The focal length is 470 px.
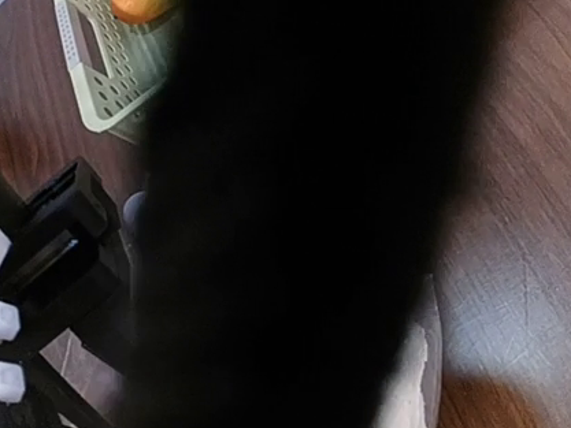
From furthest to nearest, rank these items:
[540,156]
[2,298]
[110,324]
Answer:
[540,156]
[110,324]
[2,298]

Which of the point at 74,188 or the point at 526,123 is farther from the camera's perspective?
the point at 526,123

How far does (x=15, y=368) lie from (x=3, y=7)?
614mm

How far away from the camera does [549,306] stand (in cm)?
22.0

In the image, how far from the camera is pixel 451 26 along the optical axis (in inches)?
10.84

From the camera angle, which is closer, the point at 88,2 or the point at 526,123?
the point at 526,123

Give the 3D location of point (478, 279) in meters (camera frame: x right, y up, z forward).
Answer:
(0.105, -0.036, 0.238)

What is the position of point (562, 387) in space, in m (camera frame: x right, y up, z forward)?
(0.149, -0.093, 0.207)

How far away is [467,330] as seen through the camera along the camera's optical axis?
0.767ft

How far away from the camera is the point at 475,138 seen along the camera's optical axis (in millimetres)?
255

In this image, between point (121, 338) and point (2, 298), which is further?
point (121, 338)

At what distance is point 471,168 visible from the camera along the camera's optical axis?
252mm

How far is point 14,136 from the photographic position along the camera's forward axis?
0.408m

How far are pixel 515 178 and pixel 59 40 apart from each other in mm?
436

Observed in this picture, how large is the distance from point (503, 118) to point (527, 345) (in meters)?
0.130

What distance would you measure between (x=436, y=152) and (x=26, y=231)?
0.730ft

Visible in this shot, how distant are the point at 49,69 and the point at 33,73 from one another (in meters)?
0.028

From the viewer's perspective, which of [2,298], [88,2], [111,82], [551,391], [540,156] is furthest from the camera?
[88,2]

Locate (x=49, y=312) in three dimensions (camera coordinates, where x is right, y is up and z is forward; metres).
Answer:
(-0.062, -0.026, 0.110)

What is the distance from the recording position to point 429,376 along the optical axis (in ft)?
0.746

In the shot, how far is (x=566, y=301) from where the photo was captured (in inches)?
8.56

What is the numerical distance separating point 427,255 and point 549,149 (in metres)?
0.095

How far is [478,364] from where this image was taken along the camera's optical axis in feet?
0.746
